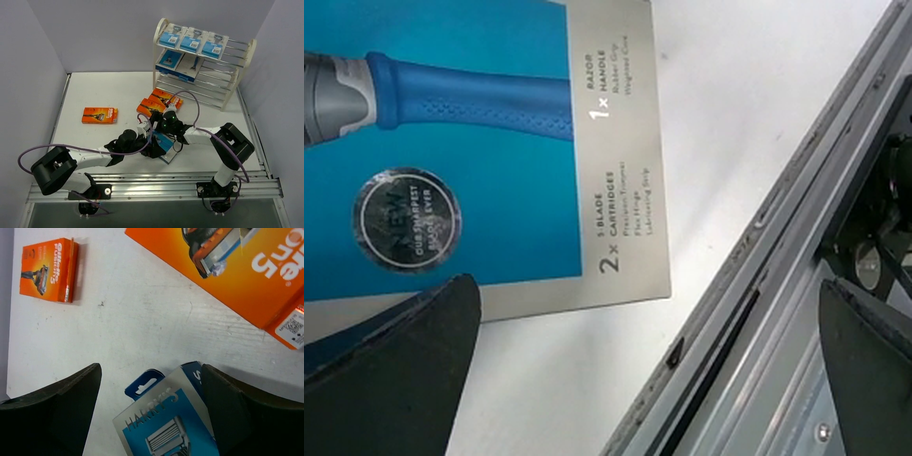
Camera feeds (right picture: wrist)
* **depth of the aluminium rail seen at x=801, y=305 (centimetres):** 34
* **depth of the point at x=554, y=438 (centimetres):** 23
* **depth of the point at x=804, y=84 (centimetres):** 35
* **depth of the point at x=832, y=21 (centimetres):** 38
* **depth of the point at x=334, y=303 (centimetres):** 16
